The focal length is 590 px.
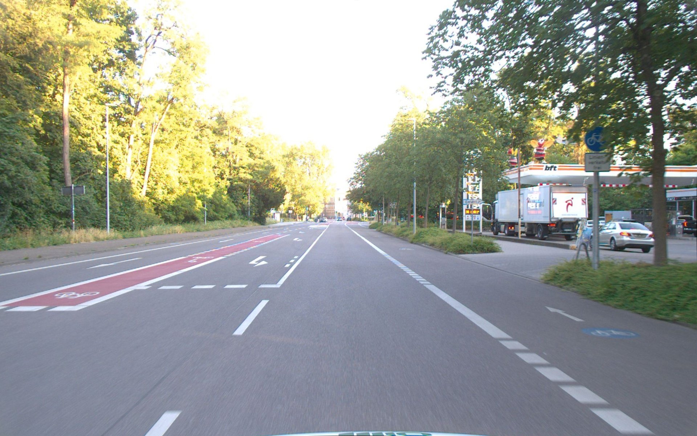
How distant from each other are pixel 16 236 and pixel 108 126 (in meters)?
17.7

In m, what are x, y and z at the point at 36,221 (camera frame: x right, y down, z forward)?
(-17.41, 0.34, 32.17)

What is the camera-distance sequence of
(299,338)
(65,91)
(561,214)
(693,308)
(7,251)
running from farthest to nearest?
(561,214) > (65,91) > (7,251) > (693,308) > (299,338)

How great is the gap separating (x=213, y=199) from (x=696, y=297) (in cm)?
6602

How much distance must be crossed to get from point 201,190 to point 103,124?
60.1ft

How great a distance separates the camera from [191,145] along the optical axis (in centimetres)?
7200

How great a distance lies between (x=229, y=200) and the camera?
76.7m

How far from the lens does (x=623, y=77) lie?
13008 millimetres

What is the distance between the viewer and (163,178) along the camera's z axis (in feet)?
192

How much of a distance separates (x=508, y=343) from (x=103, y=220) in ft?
125

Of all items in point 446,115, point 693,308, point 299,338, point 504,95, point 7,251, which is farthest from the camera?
point 446,115

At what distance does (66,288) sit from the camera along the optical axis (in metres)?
12.9

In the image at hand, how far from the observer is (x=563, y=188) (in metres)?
40.6

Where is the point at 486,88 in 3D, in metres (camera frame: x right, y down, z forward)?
(3.19, -2.88, 14.11)

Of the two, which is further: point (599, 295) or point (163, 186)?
point (163, 186)

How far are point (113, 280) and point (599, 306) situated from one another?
36.5 ft

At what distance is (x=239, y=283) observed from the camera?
1336cm

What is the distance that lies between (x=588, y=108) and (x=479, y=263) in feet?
32.3

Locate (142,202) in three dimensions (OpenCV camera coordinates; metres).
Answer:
(-17.72, -0.92, 48.99)

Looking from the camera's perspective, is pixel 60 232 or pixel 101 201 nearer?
pixel 60 232

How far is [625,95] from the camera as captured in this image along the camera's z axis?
11749mm

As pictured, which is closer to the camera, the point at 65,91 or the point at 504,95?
the point at 504,95

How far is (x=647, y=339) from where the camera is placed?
773cm
